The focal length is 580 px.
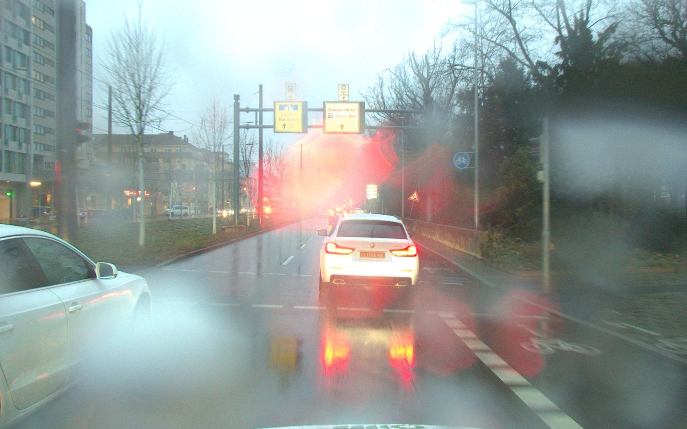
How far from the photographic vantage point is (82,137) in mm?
12095

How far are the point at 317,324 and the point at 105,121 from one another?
11.7 meters

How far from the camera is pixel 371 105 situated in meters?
32.5

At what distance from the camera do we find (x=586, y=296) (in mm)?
11344

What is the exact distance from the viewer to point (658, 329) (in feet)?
27.2

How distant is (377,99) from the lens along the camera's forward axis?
107ft

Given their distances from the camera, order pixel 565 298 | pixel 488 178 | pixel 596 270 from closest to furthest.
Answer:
1. pixel 565 298
2. pixel 596 270
3. pixel 488 178

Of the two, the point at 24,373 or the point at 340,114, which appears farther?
the point at 340,114

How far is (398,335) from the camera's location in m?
9.53

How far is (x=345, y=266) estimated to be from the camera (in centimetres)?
971

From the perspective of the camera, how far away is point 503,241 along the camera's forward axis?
1794 centimetres

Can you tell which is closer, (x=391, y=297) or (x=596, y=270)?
(x=391, y=297)

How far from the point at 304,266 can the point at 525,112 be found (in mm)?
15797

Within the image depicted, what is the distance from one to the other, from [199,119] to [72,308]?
2867 cm

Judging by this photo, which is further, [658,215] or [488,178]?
[488,178]

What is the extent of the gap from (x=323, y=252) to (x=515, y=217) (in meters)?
10.4

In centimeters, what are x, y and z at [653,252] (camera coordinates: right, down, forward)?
(843, 110, 1599)

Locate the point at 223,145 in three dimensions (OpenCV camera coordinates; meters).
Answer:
(-5.96, -2.98, 27.50)

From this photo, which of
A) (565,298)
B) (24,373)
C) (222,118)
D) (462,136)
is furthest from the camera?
(222,118)

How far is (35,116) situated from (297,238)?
4.41 m

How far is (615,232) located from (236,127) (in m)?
21.6

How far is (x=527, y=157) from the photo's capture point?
18194 mm

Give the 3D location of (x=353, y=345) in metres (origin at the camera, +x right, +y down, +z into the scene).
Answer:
(0.07, 2.11, 9.49)
